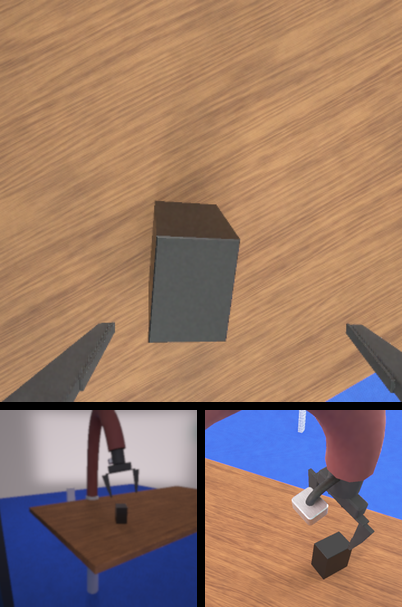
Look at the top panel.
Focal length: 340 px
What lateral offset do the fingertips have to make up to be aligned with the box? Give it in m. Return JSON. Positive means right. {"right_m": -0.021}
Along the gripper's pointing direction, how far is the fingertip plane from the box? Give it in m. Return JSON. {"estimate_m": 0.042}
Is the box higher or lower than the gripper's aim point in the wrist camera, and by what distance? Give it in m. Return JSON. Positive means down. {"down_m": -0.011}
